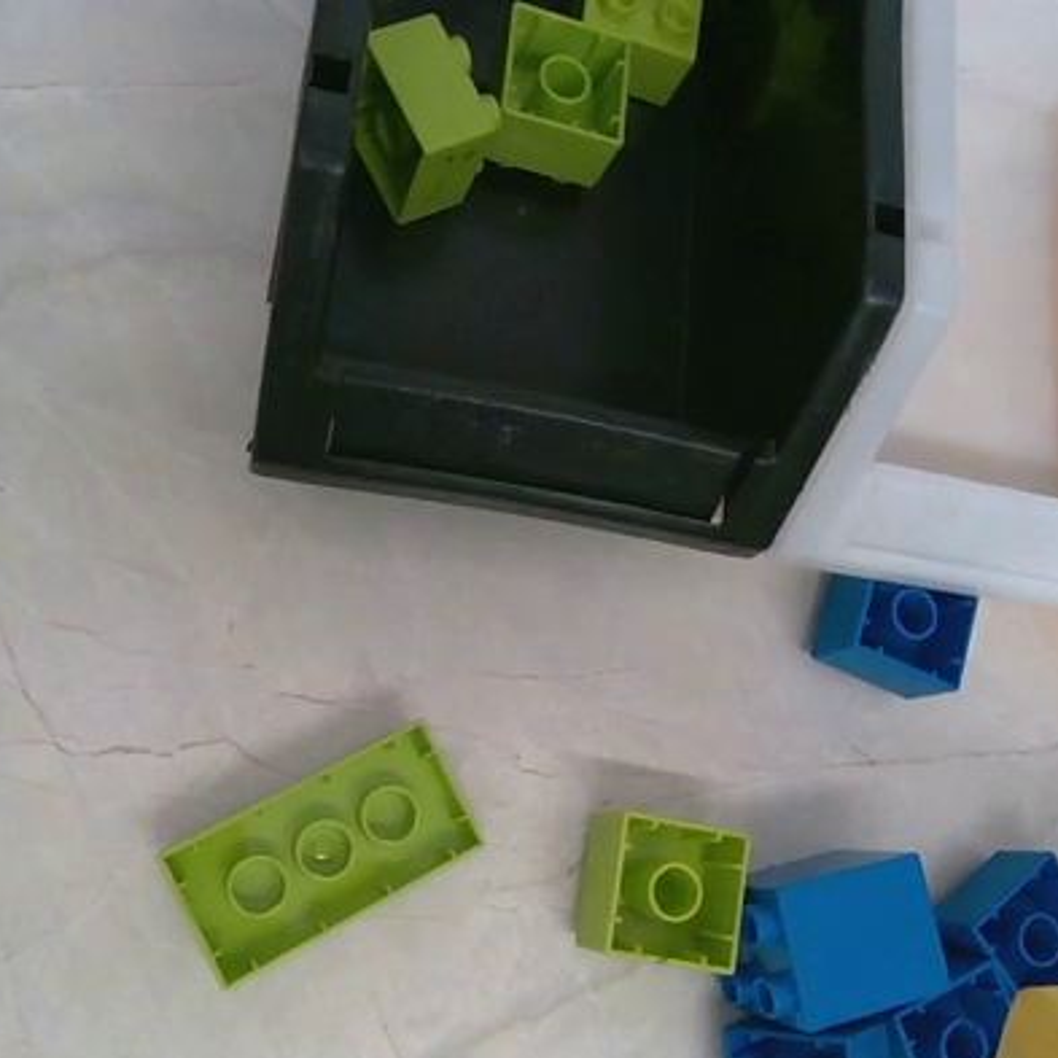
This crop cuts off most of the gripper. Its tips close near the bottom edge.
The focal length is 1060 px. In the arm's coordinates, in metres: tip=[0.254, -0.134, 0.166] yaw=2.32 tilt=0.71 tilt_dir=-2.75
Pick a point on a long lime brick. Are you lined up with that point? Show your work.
Long lime brick: at (321, 852)
Spot straight below the gripper: (271, 943)
Offset right in the image ~ 0.011 m
Offset up in the image ~ 0.019 m
Image right, in the arm's axes = (cos(yaw), sin(yaw)) = (cos(2.32), sin(2.32)) = (-0.681, 0.732)
Image up, in the arm's axes = (-sin(yaw), cos(yaw)) = (-0.732, -0.681)
Move = offset right * image right + offset up * image up = 0.011 * (-0.681, 0.732) + 0.019 * (-0.732, -0.681) = (-0.021, -0.005) m
Target = tip + move = (0.254, -0.134) + (-0.021, -0.005) = (0.233, -0.139) m
Distance to move = sqrt((-0.021)**2 + (-0.005)**2) = 0.022 m
Lined up (within 0.02 m)? 0.022 >= 0.02, so no
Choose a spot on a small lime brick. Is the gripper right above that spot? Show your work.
Small lime brick: at (660, 892)
Spot straight below the gripper: (271, 943)
Offset right in the image ~ 0.088 m
Offset up in the image ~ 0.010 m
Image right, in the arm's axes = (cos(yaw), sin(yaw)) = (cos(2.32), sin(2.32)) = (-0.681, 0.732)
Image up, in the arm's axes = (-sin(yaw), cos(yaw)) = (-0.732, -0.681)
Move = offset right * image right + offset up * image up = 0.088 * (-0.681, 0.732) + 0.010 * (-0.732, -0.681) = (-0.067, 0.058) m
Target = tip + move = (0.254, -0.134) + (-0.067, 0.058) = (0.187, -0.076) m
Distance to move = sqrt((-0.067)**2 + 0.058**2) = 0.089 m
Lined up (within 0.02 m)? 0.089 >= 0.02, so no
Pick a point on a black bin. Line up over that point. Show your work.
Black bin: at (529, 448)
Spot straight below the gripper: (271, 943)
Offset right in the image ~ 0.046 m
Offset up in the image ~ 0.102 m
Image right, in the arm's axes = (cos(yaw), sin(yaw)) = (cos(2.32), sin(2.32)) = (-0.681, 0.732)
Image up, in the arm's axes = (-sin(yaw), cos(yaw)) = (-0.732, -0.681)
Move = offset right * image right + offset up * image up = 0.046 * (-0.681, 0.732) + 0.102 * (-0.732, -0.681) = (-0.106, -0.036) m
Target = tip + move = (0.254, -0.134) + (-0.106, -0.036) = (0.148, -0.170) m
Distance to move = sqrt((-0.106)**2 + (-0.036)**2) = 0.112 m
Lined up before moving (within 0.02 m)? 0.112 >= 0.02, so no
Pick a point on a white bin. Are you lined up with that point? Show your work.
White bin: at (1013, 529)
Spot straight below the gripper: (271, 943)
Offset right in the image ~ 0.168 m
Offset up in the image ~ 0.094 m
Image right, in the arm's axes = (cos(yaw), sin(yaw)) = (cos(2.32), sin(2.32)) = (-0.681, 0.732)
Image up, in the arm's axes = (-sin(yaw), cos(yaw)) = (-0.732, -0.681)
Move = offset right * image right + offset up * image up = 0.168 * (-0.681, 0.732) + 0.094 * (-0.732, -0.681) = (-0.183, 0.059) m
Target = tip + move = (0.254, -0.134) + (-0.183, 0.059) = (0.071, -0.075) m
Distance to move = sqrt((-0.183)**2 + 0.059**2) = 0.192 m
Lined up (within 0.02 m)? 0.192 >= 0.02, so no
